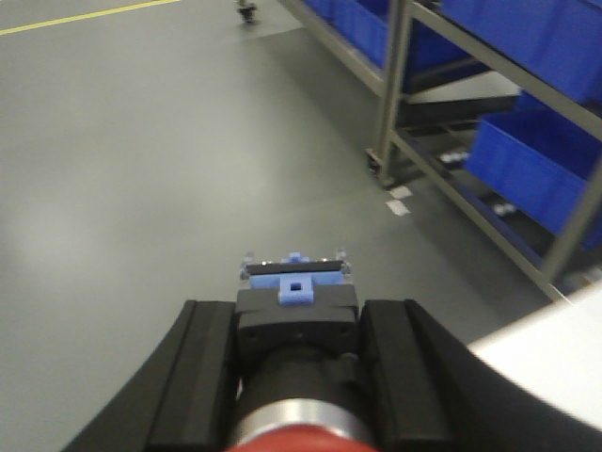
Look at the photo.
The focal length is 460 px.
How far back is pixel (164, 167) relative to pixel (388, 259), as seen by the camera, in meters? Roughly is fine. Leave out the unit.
0.3
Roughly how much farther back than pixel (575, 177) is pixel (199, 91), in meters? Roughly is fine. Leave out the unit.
1.1
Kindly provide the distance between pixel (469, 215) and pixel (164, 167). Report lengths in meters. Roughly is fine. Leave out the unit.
1.2
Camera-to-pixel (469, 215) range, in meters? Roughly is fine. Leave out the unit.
1.3
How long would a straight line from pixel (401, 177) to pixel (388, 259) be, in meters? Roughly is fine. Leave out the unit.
0.4
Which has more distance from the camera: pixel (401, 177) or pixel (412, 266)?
pixel (401, 177)
